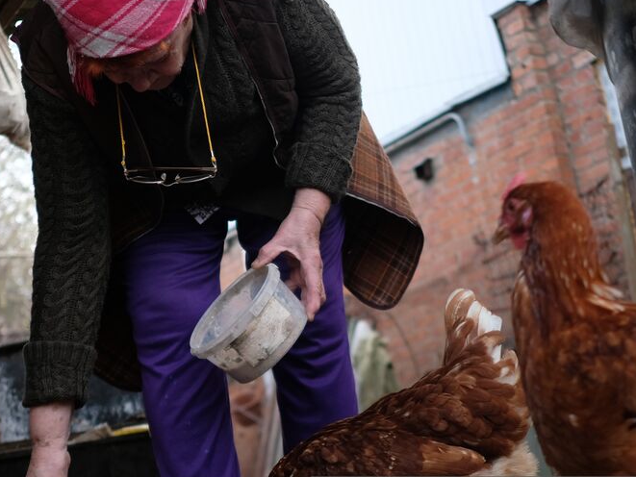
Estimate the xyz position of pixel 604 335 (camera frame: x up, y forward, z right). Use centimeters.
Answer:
(-19, 199, 57)

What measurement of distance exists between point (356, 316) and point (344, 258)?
825cm

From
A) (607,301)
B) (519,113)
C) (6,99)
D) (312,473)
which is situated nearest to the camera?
(607,301)

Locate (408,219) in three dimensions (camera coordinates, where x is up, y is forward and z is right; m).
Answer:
(0.05, 2.83, 0.26)

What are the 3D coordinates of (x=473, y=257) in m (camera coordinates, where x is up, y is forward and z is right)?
(-0.19, 10.00, 1.55)

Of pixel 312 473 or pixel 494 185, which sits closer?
pixel 312 473

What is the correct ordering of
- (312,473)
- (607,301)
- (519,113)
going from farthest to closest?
(519,113)
(312,473)
(607,301)

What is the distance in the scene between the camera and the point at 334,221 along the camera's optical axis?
2725mm

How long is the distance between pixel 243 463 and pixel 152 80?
8.96m

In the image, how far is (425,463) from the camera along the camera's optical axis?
2397mm

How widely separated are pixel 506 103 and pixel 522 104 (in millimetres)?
240

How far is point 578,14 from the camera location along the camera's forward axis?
14.3 feet

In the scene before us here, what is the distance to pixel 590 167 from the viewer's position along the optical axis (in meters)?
8.64

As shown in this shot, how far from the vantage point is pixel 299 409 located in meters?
2.80

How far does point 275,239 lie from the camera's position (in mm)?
2306

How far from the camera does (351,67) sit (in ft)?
8.77

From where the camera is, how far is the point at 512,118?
30.7 ft

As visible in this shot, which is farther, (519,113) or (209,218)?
(519,113)

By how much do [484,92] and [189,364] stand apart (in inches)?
297

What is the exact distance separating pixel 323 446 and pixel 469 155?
25.5 feet

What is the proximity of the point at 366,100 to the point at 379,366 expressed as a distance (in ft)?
21.1

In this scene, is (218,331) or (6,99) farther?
(6,99)

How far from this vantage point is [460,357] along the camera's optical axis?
107 inches
